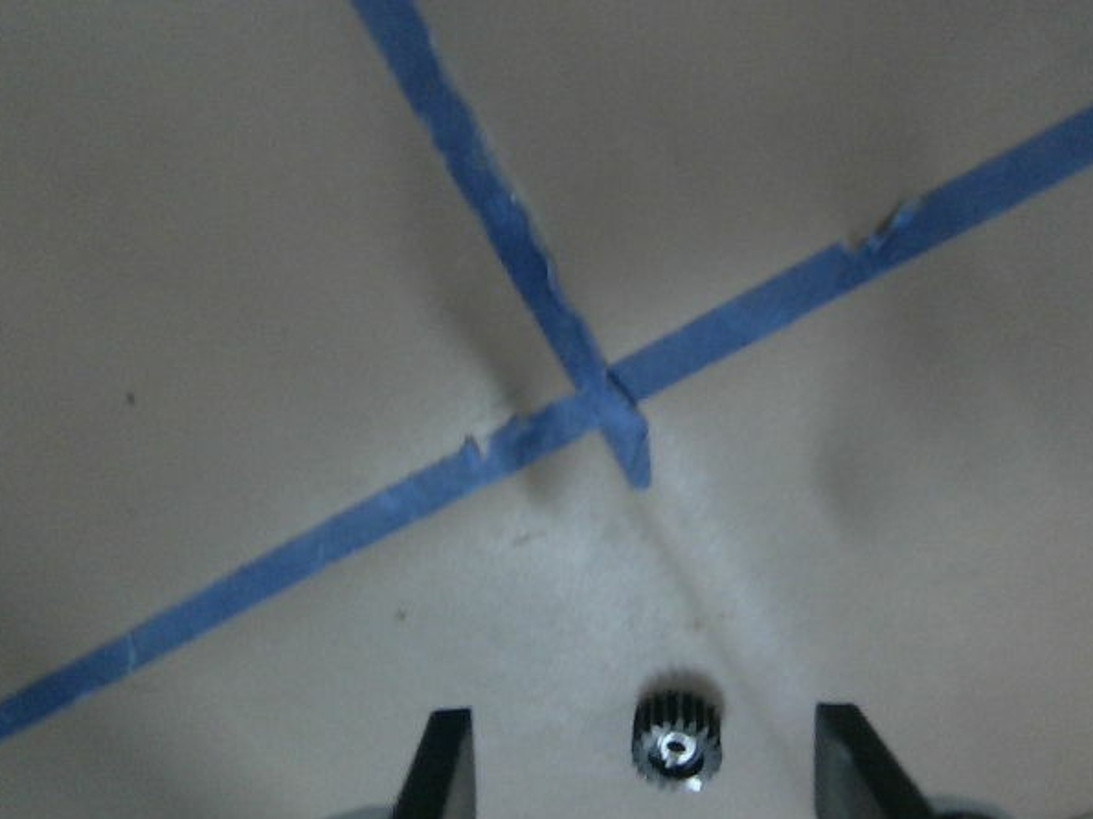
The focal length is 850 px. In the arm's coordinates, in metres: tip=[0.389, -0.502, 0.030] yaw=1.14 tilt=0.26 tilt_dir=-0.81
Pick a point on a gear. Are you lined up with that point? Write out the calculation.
Gear: at (675, 726)
Going straight down, the gripper lands at: (647, 634)
Offset right in the image ≈ 0.006 m
Offset up in the image ≈ -0.021 m
Image right, in the arm's axes = (cos(yaw), sin(yaw)) = (cos(1.14), sin(1.14)) = (0.418, 0.909)
Image up, in the arm's axes = (-sin(yaw), cos(yaw)) = (-0.909, 0.418)
Move = offset right × image right + offset up × image up = 0.006 × (0.418, 0.909) + (-0.021) × (-0.909, 0.418) = (0.022, -0.003) m
Target = tip + move = (0.389, -0.502) + (0.022, -0.003) = (0.411, -0.505) m
Distance to move = √(0.022² + (-0.003)²) = 0.022 m
Lined up (within 0.02 m)? 0.022 ≥ 0.02, so no
